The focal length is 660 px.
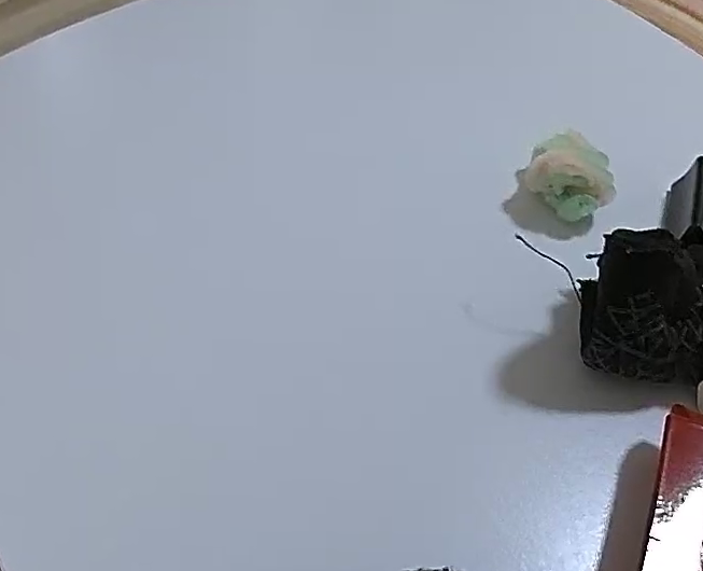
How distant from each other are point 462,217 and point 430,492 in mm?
89

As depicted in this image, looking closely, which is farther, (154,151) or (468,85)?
(468,85)

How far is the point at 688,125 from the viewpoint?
241 millimetres

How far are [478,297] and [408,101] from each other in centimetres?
9.5

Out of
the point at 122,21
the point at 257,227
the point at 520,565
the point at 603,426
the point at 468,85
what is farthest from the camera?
the point at 122,21

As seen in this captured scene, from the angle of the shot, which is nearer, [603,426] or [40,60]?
[603,426]

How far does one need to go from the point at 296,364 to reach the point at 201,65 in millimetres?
154

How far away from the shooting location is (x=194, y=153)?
0.704ft

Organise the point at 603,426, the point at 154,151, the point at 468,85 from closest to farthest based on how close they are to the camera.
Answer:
the point at 603,426 → the point at 154,151 → the point at 468,85

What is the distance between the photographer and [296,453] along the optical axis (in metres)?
0.142

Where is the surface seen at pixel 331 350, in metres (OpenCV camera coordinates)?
(-0.005, 0.016, 0.161)

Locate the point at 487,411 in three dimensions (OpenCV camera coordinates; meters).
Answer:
(0.032, 0.029, 0.149)

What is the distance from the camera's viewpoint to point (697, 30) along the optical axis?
50.8 cm

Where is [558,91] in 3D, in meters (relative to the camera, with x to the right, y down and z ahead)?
(0.079, -0.081, 0.248)

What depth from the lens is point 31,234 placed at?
0.628ft

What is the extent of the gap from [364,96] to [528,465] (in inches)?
5.93

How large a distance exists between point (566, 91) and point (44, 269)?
0.199 metres

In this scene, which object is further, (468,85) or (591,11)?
(591,11)

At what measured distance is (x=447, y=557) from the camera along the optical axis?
0.413ft

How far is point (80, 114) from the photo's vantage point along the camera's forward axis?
0.235 meters

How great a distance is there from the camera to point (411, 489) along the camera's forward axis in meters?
0.136

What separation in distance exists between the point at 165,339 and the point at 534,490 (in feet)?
0.318

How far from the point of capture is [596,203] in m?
0.188
